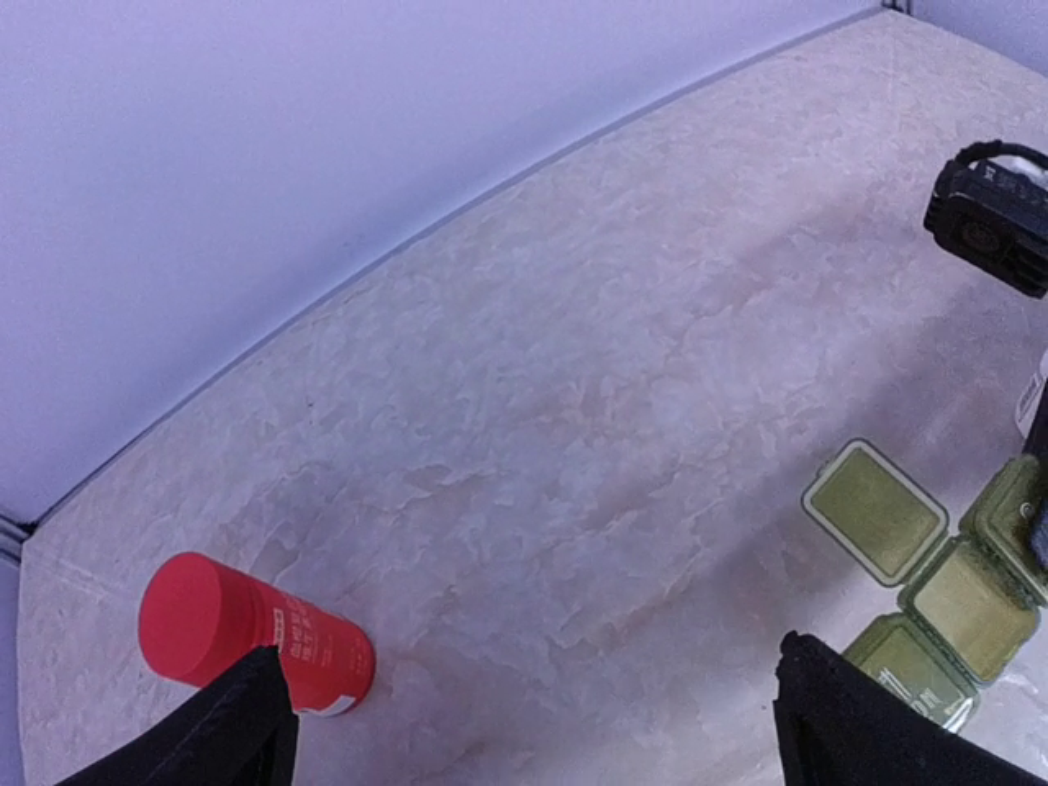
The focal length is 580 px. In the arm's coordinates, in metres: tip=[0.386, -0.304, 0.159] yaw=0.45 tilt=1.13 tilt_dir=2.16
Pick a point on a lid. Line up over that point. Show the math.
Lid: pixel (863, 500)
Going straight down, the gripper lands at: (636, 728)
Offset right in the image ≈ 0.084 m
Offset up in the image ≈ 0.046 m
Image right, in the arm's axes = (cos(yaw), sin(yaw)) = (cos(0.45), sin(0.45)) = (0.900, 0.435)
Image up, in the arm's axes = (-sin(yaw), cos(yaw)) = (-0.435, 0.900)
Move = offset right * image right + offset up * image up = 0.084 * (0.900, 0.435) + 0.046 * (-0.435, 0.900) = (0.056, 0.078) m
Target = tip + move = (0.386, -0.304) + (0.056, 0.078) = (0.442, -0.226) m
Distance to move = sqrt(0.056^2 + 0.078^2) = 0.096 m
Lined up before the move (within 0.02 m)? 0.096 >= 0.02, so no
